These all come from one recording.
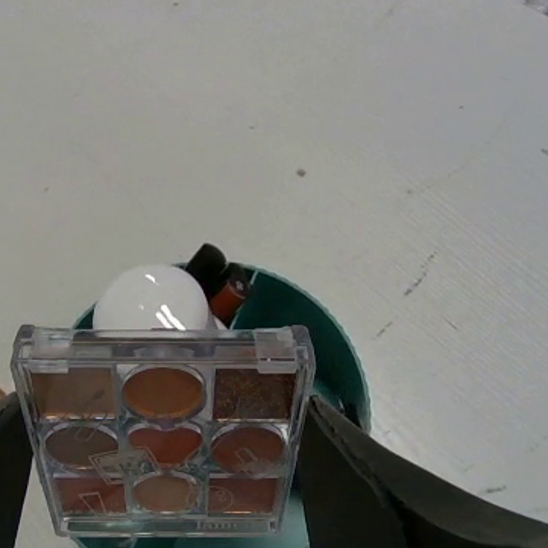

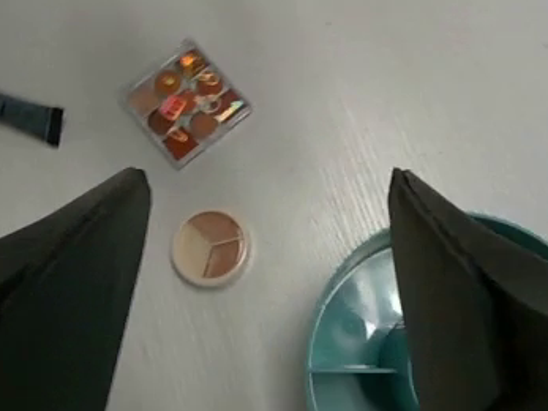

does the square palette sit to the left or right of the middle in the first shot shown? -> left
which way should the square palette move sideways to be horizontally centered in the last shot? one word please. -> right
